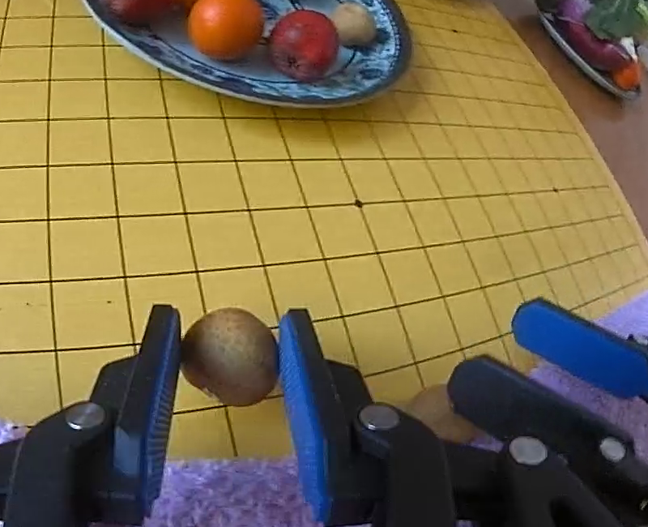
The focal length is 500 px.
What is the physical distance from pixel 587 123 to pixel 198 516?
36.9cm

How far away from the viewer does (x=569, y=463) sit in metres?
0.10

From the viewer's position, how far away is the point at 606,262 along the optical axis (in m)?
0.26

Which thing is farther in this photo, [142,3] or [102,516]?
[142,3]

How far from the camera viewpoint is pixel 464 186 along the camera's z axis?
232 mm

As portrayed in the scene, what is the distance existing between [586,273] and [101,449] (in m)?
0.25

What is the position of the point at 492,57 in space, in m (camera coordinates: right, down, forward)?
(0.125, -0.139, 0.317)

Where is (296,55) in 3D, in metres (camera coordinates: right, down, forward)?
(-0.010, -0.086, 0.194)

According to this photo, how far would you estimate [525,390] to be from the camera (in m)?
0.12

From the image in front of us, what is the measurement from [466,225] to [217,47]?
134 mm

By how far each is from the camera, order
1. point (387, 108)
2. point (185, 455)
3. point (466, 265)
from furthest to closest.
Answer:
1. point (387, 108)
2. point (466, 265)
3. point (185, 455)

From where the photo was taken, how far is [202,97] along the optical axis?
0.633ft

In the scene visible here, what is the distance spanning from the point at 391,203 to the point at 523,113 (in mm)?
152

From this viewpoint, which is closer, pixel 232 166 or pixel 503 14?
pixel 232 166

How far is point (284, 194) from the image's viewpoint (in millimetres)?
186

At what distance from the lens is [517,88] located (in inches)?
12.16

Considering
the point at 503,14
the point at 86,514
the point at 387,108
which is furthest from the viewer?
the point at 503,14

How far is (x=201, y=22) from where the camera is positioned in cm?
17.8

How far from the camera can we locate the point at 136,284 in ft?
0.48

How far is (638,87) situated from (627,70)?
36mm

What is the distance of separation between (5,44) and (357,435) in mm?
203

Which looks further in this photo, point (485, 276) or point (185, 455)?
point (485, 276)

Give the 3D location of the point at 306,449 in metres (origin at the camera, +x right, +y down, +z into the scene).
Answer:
(-0.002, 0.033, 0.085)
